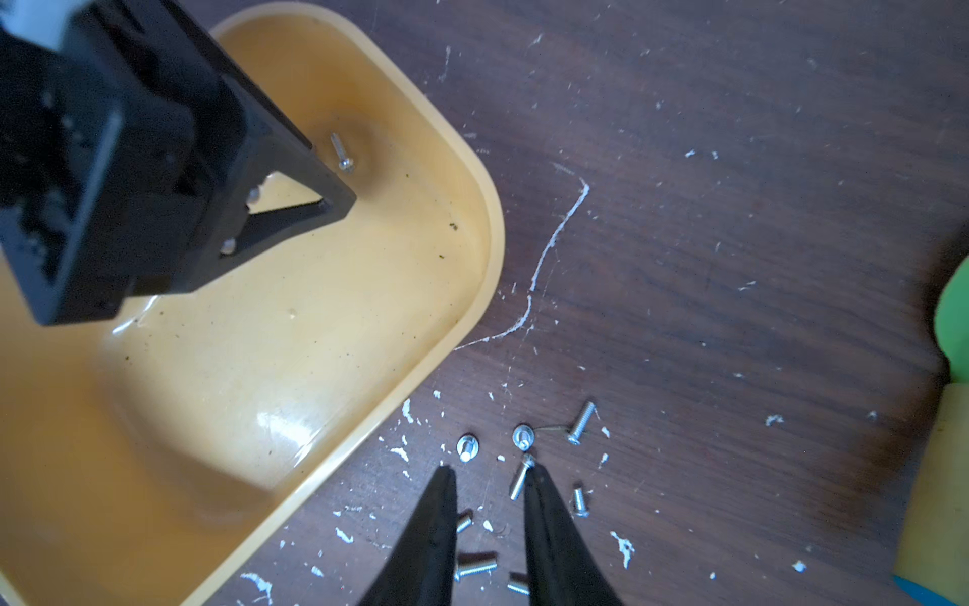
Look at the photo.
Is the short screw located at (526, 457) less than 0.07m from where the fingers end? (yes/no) no
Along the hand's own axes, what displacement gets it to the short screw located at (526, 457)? right: 0.023m; down: 0.072m; forward: 0.071m
